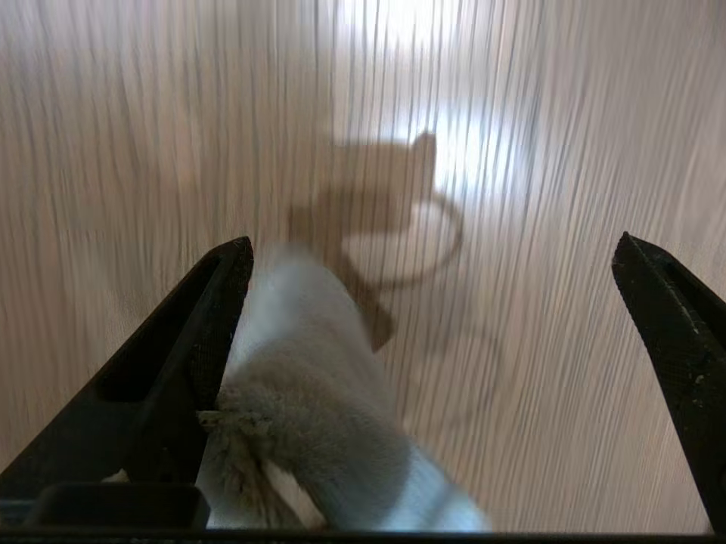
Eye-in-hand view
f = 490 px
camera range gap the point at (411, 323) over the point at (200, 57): 5 centimetres
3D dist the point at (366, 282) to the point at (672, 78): 24 centimetres
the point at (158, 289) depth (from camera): 33 centimetres
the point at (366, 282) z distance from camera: 33 centimetres
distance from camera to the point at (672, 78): 30 centimetres
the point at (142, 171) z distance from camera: 31 centimetres
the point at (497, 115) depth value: 30 centimetres
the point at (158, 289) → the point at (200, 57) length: 15 centimetres
